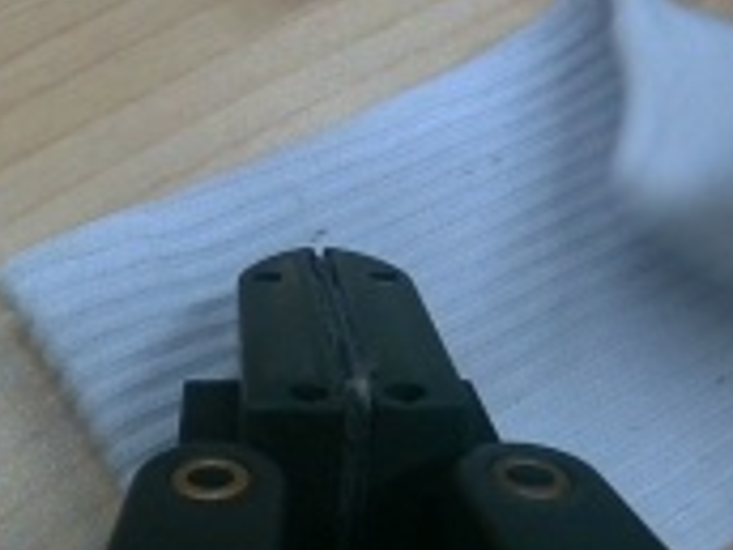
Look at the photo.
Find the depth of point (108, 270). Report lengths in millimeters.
Point (108, 270) sits 100 mm from the camera.

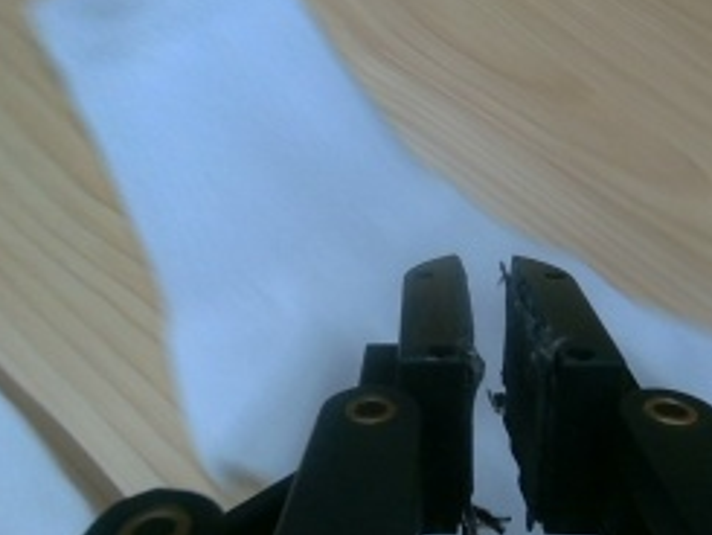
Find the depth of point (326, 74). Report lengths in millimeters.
Point (326, 74) sits 185 mm from the camera.

